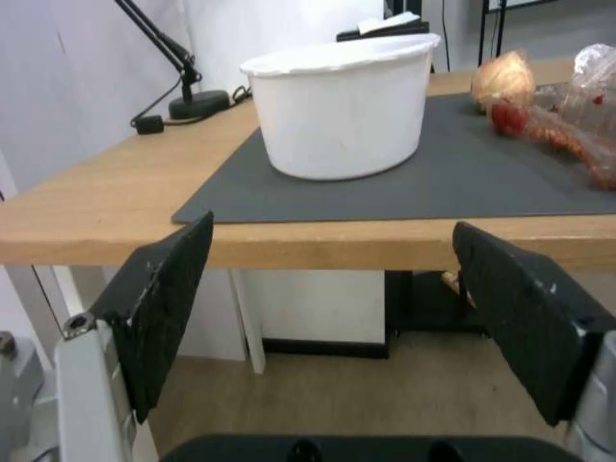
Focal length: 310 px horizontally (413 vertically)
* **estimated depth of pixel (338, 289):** 1102mm.
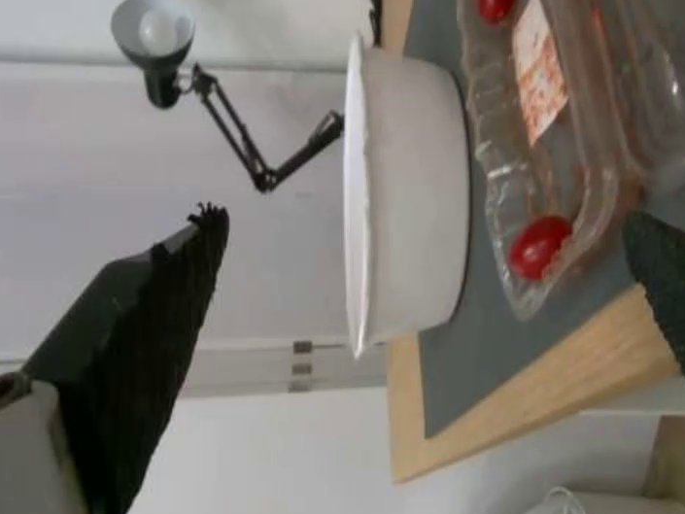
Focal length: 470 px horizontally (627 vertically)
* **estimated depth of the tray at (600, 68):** 182mm.
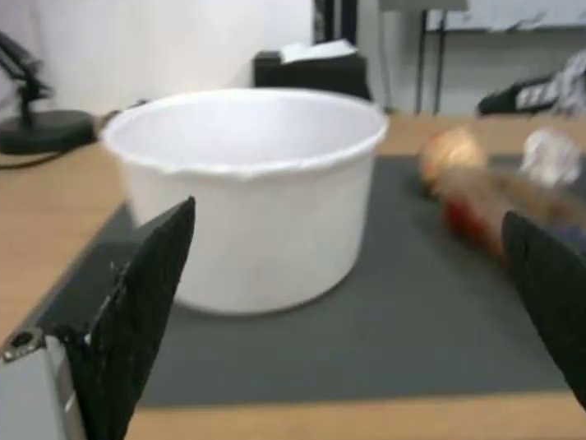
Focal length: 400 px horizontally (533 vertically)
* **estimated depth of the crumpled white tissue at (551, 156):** 440mm.
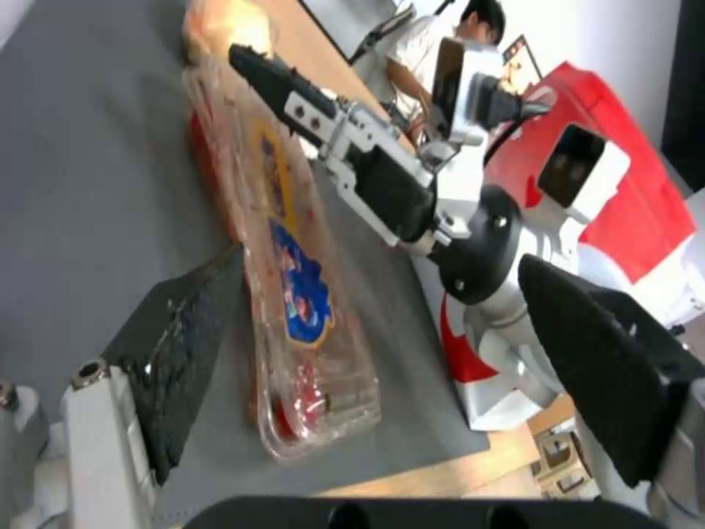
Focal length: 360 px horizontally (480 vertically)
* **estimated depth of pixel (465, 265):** 223mm.
